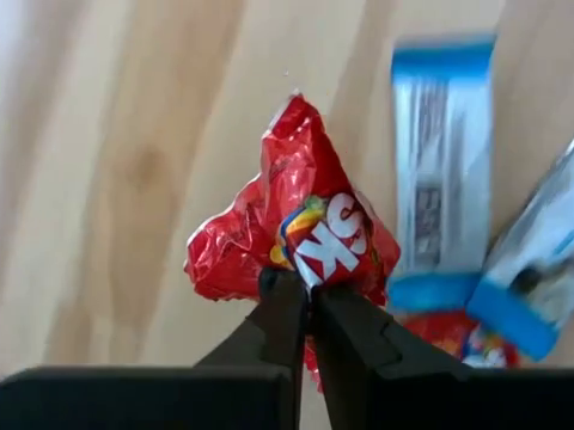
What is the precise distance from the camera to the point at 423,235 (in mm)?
138

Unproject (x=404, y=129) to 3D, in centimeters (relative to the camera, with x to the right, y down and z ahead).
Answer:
(4.1, -3.0, 13.6)

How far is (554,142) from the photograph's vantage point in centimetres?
14.4

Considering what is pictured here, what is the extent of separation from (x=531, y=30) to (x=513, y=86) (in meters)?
0.02

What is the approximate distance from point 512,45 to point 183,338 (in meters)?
0.17

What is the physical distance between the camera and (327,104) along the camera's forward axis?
0.489 ft

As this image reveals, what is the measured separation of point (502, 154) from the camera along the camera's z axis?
14.6 cm

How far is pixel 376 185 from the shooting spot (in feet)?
0.49

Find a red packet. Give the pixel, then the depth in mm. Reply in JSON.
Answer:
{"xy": [303, 265], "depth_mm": 91}

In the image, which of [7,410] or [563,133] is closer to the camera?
[7,410]

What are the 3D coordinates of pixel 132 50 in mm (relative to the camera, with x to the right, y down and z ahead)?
(-62, -66, 153)

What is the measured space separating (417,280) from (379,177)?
4.1cm

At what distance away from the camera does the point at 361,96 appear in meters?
0.15

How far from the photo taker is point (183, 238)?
0.525 ft

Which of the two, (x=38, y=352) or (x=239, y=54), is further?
(x=38, y=352)

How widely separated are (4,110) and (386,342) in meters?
0.18

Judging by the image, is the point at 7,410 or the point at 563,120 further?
the point at 563,120

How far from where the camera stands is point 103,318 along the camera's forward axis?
167 mm
